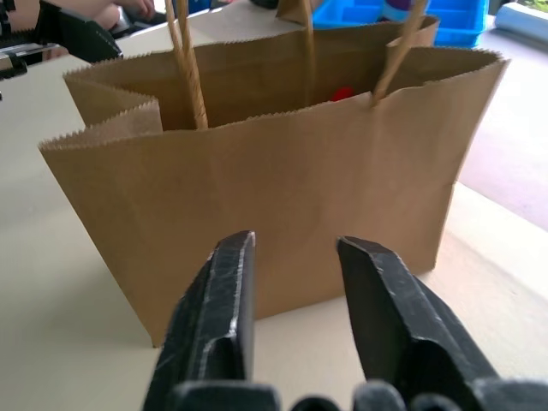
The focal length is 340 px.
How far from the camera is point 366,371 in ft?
0.240

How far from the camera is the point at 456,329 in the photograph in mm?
60

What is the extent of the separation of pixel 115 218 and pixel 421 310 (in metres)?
0.127

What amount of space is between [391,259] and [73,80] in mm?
180

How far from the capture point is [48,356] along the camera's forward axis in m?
0.215

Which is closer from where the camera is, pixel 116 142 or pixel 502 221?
pixel 116 142

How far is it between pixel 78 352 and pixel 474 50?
0.937 ft

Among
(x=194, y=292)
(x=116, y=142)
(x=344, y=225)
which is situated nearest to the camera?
(x=194, y=292)

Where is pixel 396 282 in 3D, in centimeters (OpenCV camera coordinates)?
(2.6, 1.6, 6.8)

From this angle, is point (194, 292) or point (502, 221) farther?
point (502, 221)

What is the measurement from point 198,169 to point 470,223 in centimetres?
21.7

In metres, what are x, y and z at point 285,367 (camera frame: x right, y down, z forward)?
(0.009, 0.093, 0.191)

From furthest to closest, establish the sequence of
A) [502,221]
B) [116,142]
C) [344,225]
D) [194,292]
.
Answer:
1. [502,221]
2. [344,225]
3. [116,142]
4. [194,292]

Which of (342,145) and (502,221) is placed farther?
(502,221)

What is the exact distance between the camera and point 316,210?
0.168 meters

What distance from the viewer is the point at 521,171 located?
288mm

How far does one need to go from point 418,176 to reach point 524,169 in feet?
0.607

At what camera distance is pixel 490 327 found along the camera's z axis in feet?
0.664

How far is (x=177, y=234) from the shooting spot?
15.6 centimetres

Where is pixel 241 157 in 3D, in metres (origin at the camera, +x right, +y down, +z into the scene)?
(-0.012, -0.020, 0.141)

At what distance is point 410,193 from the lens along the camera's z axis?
0.594 feet

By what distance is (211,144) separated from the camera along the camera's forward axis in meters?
0.134
